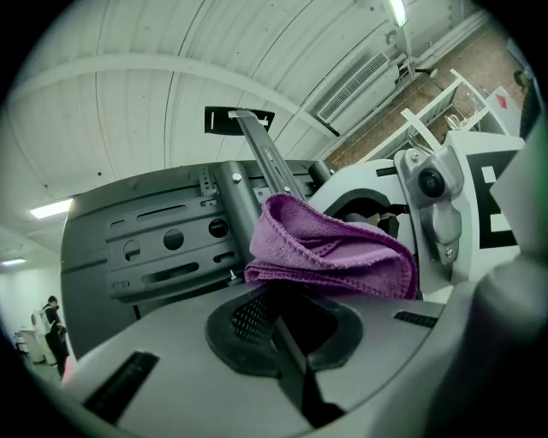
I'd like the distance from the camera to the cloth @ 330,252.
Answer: About 2.7 inches.
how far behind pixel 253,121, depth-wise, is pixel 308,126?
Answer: About 58.5 inches.
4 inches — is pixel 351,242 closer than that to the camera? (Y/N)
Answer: Y.
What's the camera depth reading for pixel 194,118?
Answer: About 41.8 inches.
